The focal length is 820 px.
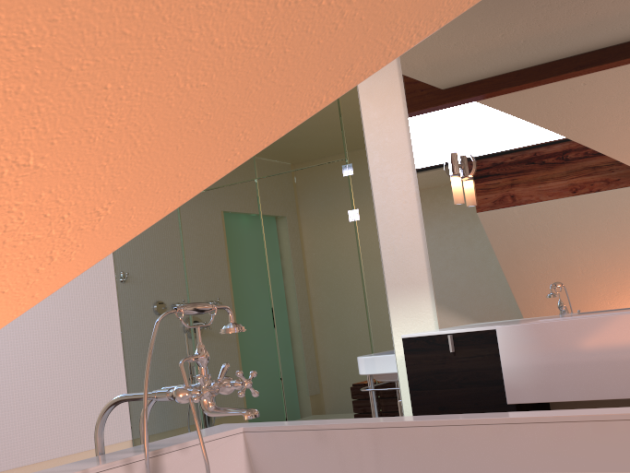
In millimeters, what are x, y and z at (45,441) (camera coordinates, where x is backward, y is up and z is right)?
(-5267, -1297, -1700)

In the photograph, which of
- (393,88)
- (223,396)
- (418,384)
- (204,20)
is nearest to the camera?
(204,20)

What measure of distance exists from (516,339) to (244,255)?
2.82 meters

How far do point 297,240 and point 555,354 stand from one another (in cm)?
261

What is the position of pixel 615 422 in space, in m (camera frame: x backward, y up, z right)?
(-1.78, -0.42, 0.67)

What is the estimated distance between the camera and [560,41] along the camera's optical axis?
316 cm

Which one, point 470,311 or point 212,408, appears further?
point 470,311

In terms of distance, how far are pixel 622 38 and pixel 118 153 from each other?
270 cm

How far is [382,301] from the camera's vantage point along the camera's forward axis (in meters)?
4.74

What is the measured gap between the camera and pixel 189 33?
0.70 m

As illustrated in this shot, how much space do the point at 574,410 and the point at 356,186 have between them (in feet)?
10.1

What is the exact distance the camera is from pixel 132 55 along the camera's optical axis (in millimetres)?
683

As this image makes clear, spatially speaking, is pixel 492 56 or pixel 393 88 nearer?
pixel 492 56

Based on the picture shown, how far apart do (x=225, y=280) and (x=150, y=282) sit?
67cm

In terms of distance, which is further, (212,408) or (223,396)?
(223,396)

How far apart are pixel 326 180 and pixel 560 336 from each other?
8.30 feet

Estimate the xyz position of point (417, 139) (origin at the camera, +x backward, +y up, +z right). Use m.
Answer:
(-3.48, 0.41, 0.44)

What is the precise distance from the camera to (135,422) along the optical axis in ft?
19.1

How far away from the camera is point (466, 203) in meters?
3.33

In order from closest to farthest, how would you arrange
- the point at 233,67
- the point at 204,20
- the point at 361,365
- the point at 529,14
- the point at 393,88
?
the point at 204,20, the point at 233,67, the point at 529,14, the point at 393,88, the point at 361,365

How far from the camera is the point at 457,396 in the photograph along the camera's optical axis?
2.95 metres

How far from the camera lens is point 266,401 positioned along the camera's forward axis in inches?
205

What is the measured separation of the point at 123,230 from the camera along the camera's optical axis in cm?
90
